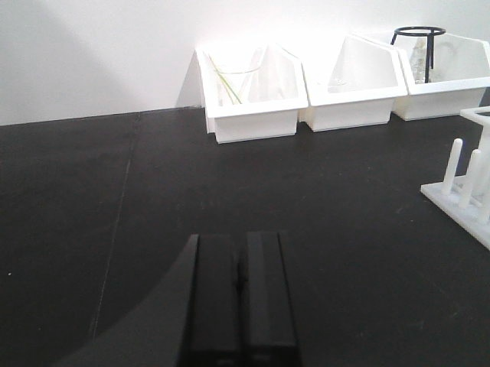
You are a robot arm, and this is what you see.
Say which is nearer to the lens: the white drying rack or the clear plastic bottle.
white drying rack
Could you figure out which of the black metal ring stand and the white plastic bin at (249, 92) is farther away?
white plastic bin
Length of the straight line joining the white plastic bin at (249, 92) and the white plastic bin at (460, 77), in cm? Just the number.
38.7
